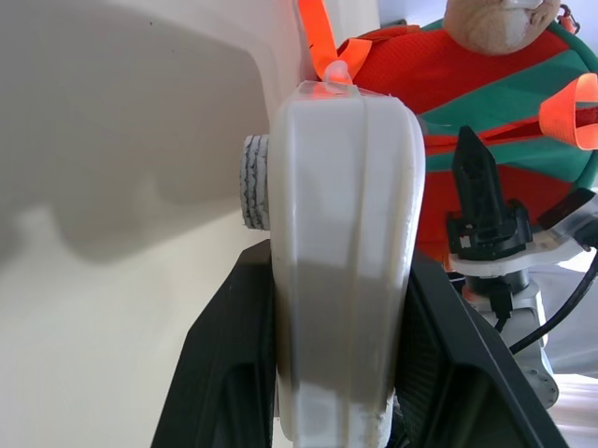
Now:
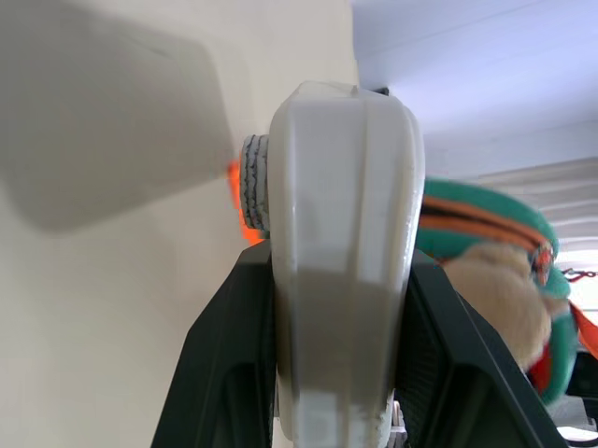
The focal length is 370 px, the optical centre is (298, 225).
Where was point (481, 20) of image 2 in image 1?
out of view
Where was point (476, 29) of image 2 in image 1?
out of view
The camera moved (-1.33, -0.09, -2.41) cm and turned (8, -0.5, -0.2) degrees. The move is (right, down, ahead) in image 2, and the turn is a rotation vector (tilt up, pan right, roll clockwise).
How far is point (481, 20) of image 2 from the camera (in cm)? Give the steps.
In image 1: out of view, so can't triangulate
Depth ≈ 83.4 cm
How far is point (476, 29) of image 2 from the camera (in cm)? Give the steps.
In image 1: out of view, so can't triangulate
Depth ≈ 86.1 cm
